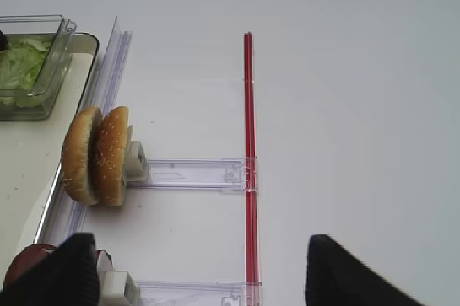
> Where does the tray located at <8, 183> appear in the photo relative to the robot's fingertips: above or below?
In the photo, the tray located at <8, 183> is above the robot's fingertips.
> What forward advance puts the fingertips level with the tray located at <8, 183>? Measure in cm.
Around 27.7 centimeters to go.
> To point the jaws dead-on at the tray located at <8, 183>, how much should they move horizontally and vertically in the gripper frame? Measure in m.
Move 0.193 meters left and 0.108 meters down.
